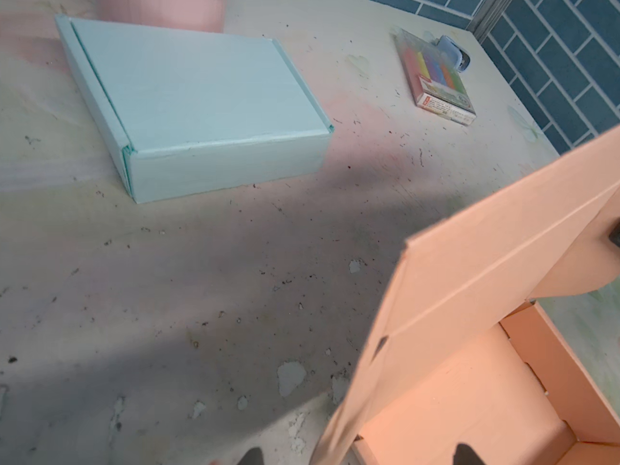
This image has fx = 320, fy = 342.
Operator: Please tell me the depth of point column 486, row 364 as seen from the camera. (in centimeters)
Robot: 24.0 centimetres, roughly.
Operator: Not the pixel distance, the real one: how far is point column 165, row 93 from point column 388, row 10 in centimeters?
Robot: I'd say 47.9 centimetres.
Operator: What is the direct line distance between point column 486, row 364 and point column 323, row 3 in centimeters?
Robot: Close to 48.5 centimetres.
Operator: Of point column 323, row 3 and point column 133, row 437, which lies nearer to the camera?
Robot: Point column 133, row 437, by the look of it.
